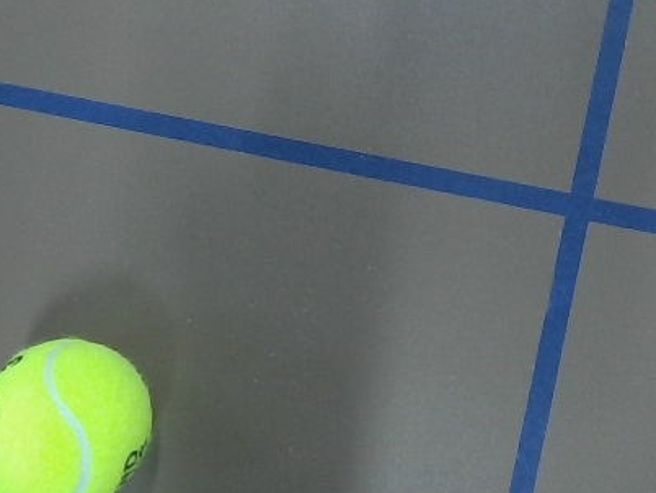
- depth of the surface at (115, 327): 0.345 metres
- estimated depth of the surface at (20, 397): 0.285 metres
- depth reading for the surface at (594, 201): 0.323 metres
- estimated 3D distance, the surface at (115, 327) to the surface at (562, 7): 0.244 metres
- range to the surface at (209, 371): 0.341 metres
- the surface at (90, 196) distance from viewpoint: 0.344 metres
